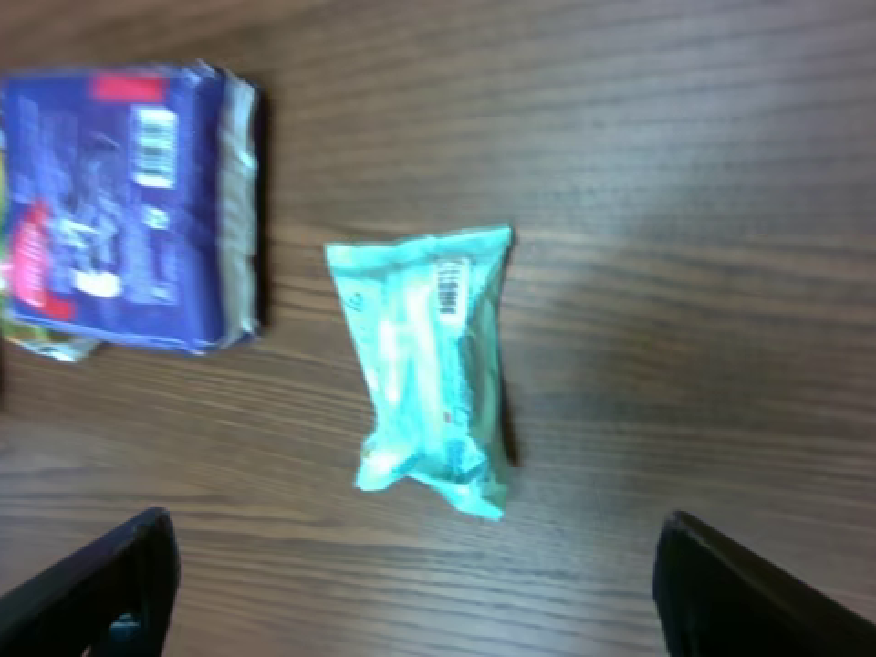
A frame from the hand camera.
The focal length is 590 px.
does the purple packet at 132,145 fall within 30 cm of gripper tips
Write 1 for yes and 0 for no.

1

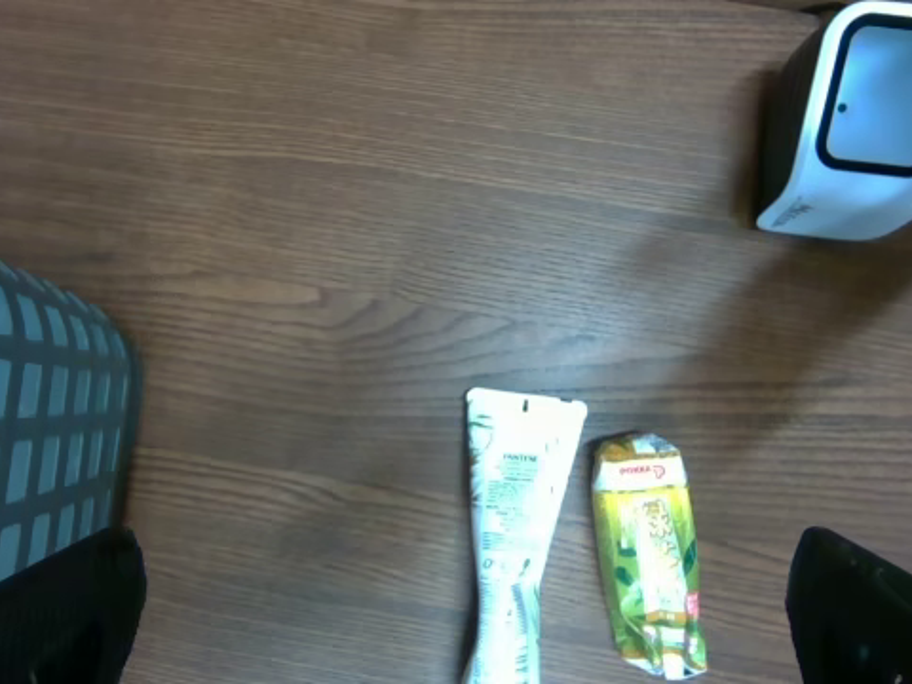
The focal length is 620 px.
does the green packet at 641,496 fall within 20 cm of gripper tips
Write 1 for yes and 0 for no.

0

